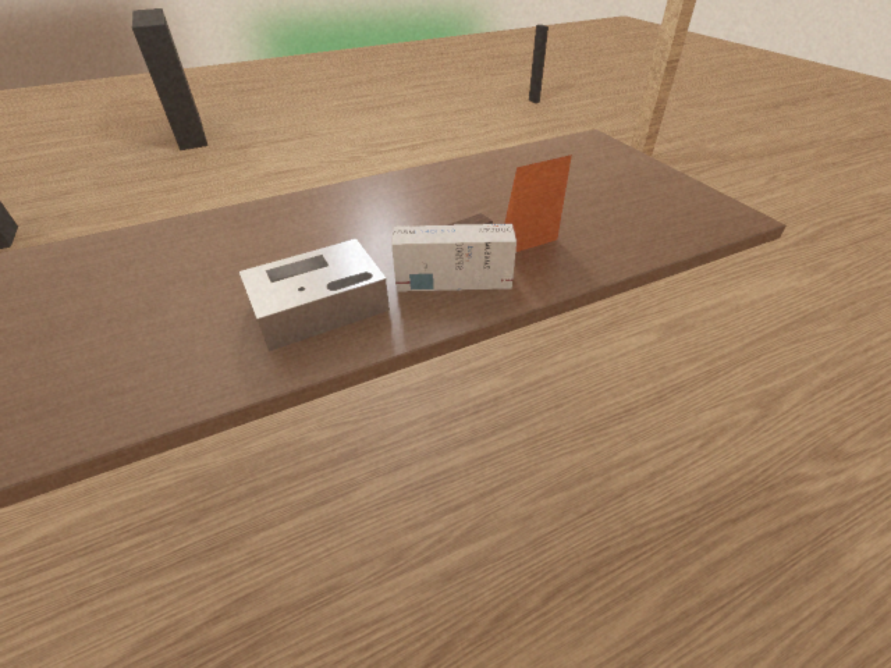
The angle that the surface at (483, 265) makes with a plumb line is 0 deg.
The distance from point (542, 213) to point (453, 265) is 19.2 cm.
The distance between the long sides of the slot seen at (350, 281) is 2.3 cm.
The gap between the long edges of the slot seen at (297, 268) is 3.5 cm.
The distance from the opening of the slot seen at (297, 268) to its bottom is 2.0 cm.
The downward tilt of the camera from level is 43 deg.
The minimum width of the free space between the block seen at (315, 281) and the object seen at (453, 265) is 2.6 cm.
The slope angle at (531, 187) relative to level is 90 deg.
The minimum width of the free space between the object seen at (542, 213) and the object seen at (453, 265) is 4.6 cm.
